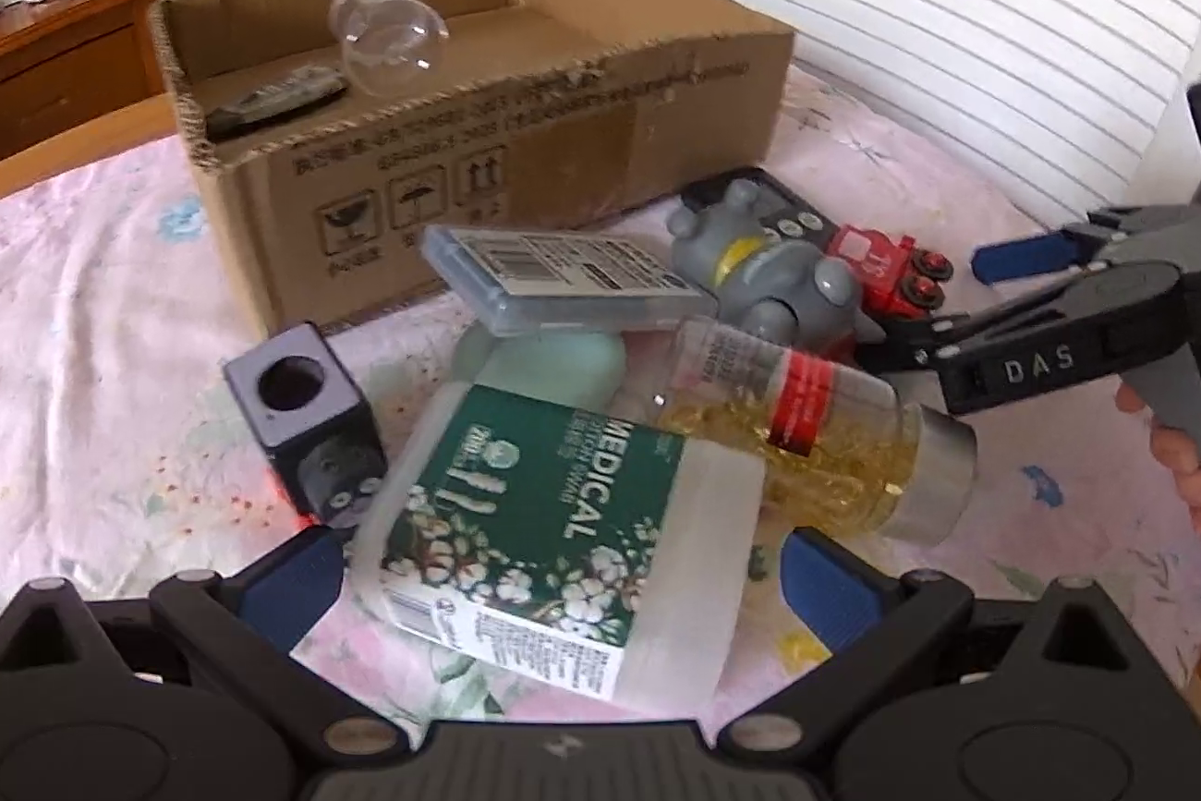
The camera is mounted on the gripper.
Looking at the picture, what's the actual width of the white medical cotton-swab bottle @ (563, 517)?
8 cm
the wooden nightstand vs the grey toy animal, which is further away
The wooden nightstand
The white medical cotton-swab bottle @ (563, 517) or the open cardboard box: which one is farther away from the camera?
The open cardboard box
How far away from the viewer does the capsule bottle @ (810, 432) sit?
17 cm
